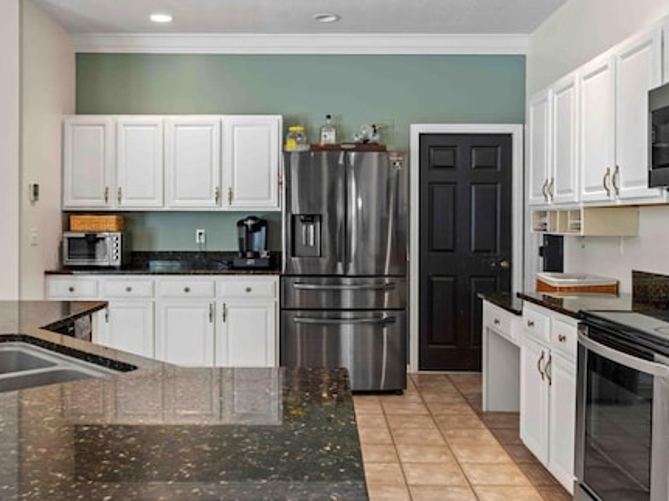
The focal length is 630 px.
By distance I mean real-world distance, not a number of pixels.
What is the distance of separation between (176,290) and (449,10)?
285 centimetres

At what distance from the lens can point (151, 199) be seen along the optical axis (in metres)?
4.96

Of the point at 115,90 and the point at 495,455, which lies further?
the point at 115,90

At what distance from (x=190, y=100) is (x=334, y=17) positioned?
4.56 feet

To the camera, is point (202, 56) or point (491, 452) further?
point (202, 56)

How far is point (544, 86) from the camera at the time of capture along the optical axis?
491cm

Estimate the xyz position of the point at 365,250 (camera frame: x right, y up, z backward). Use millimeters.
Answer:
(228, 0, -4700)

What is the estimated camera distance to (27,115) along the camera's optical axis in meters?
4.28

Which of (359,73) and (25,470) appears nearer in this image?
(25,470)

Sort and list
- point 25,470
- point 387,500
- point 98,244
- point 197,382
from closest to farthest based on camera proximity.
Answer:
point 25,470 < point 197,382 < point 387,500 < point 98,244

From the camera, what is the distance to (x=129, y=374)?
145 cm

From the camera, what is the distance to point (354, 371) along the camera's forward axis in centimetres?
472

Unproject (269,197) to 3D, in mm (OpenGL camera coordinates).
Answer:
(-512, 414, -4956)

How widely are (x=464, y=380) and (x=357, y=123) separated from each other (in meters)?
2.29

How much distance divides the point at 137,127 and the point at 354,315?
2235 millimetres

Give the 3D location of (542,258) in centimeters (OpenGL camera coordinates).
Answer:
(166, -6, -513)

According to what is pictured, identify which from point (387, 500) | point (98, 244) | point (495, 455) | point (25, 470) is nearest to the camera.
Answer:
point (25, 470)

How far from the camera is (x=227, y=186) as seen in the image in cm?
495

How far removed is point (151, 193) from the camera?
496cm

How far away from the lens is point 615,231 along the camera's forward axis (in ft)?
11.3

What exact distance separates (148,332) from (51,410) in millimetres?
3659

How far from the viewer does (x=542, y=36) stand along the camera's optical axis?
4.95m

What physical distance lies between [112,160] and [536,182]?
10.4 feet
